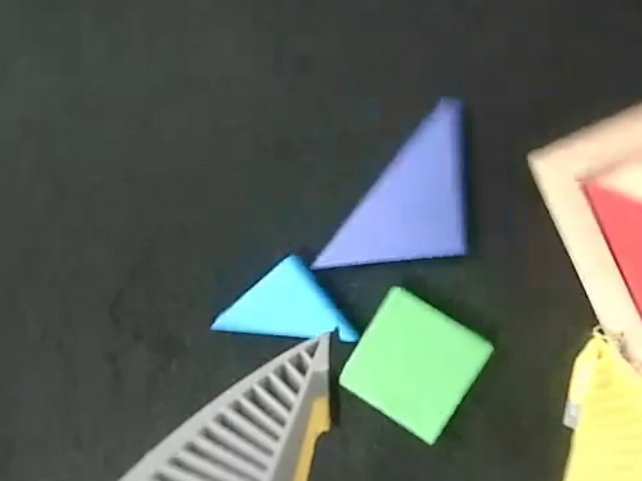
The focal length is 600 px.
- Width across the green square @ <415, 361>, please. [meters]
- 0.034m
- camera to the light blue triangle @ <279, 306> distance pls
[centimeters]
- 18.5cm
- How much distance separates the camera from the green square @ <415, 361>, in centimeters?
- 17.8cm
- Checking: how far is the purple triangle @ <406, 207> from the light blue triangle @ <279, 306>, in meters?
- 0.049m
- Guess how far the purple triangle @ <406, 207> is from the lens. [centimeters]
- 17.9cm
